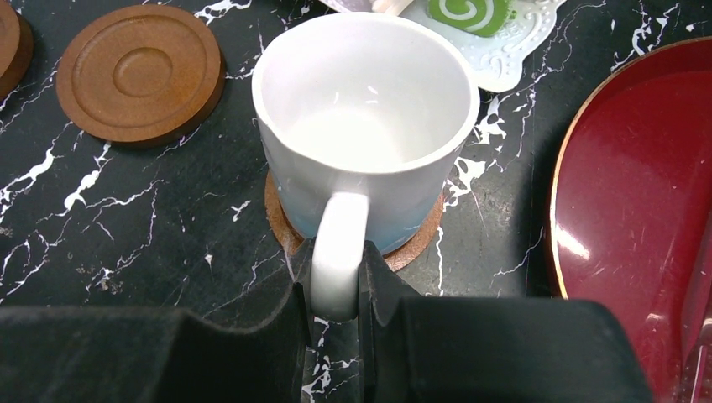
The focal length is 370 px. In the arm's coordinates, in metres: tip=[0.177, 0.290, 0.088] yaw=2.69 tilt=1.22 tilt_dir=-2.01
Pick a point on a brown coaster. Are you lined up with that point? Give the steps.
Brown coaster: pixel (142, 66)
Where the gripper would land if lowered vertically: (337, 248)
Offset right in the picture ≈ -0.141 m
Offset up in the picture ≈ 0.142 m
Picture right, in the arm's axes = (cos(yaw), sin(yaw)) = (cos(2.69), sin(2.69)) = (-0.900, 0.436)
Picture up, in the arm's axes = (-sin(yaw), cos(yaw)) = (-0.436, -0.900)
Move = offset right × picture right + offset up × picture up = -0.141 × (-0.900, 0.436) + 0.142 × (-0.436, -0.900) = (0.065, -0.189) m
Target = tip + move = (0.177, 0.290) + (0.065, -0.189) = (0.242, 0.101) m
Distance to move = √(0.065² + (-0.189)²) = 0.200 m
Lined up (within 0.02 m)? 0.200 ≥ 0.02, so no
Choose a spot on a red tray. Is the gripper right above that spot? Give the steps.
Red tray: pixel (631, 191)
Where the gripper would land if lowered vertically: (337, 248)
Offset right in the picture ≈ 0.187 m
Offset up in the picture ≈ 0.053 m
Picture right, in the arm's axes = (cos(yaw), sin(yaw)) = (cos(2.69), sin(2.69)) = (-0.900, 0.436)
Picture up, in the arm's axes = (-sin(yaw), cos(yaw)) = (-0.436, -0.900)
Move = offset right × picture right + offset up × picture up = 0.187 × (-0.900, 0.436) + 0.053 × (-0.436, -0.900) = (-0.191, 0.034) m
Target = tip + move = (0.177, 0.290) + (-0.191, 0.034) = (-0.014, 0.324) m
Distance to move = √((-0.191)² + 0.034²) = 0.194 m
Lined up (within 0.02 m)? 0.194 ≥ 0.02, so no
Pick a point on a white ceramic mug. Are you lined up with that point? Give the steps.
White ceramic mug: pixel (367, 94)
Where the gripper would land if lowered vertically: (337, 248)
Offset right in the picture ≈ 0.013 m
Offset up in the picture ≈ 0.080 m
Picture right, in the arm's axes = (cos(yaw), sin(yaw)) = (cos(2.69), sin(2.69)) = (-0.900, 0.436)
Picture up, in the arm's axes = (-sin(yaw), cos(yaw)) = (-0.436, -0.900)
Move = offset right × picture right + offset up × picture up = 0.013 × (-0.900, 0.436) + 0.080 × (-0.436, -0.900) = (-0.047, -0.066) m
Target = tip + move = (0.177, 0.290) + (-0.047, -0.066) = (0.130, 0.224) m
Distance to move = √((-0.047)² + (-0.066)²) = 0.081 m
Lined up (within 0.02 m)? 0.081 ≥ 0.02, so no
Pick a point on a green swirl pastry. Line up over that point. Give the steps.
Green swirl pastry: pixel (478, 17)
Where the gripper would land if lowered vertically: (337, 248)
Offset right in the picture ≈ 0.094 m
Offset up in the picture ≈ 0.176 m
Picture right, in the arm's axes = (cos(yaw), sin(yaw)) = (cos(2.69), sin(2.69)) = (-0.900, 0.436)
Picture up, in the arm's axes = (-sin(yaw), cos(yaw)) = (-0.436, -0.900)
Move = offset right × picture right + offset up × picture up = 0.094 × (-0.900, 0.436) + 0.176 × (-0.436, -0.900) = (-0.161, -0.117) m
Target = tip + move = (0.177, 0.290) + (-0.161, -0.117) = (0.016, 0.173) m
Distance to move = √((-0.161)² + (-0.117)²) = 0.199 m
Lined up already (within 0.02 m)? 0.199 ≥ 0.02, so no
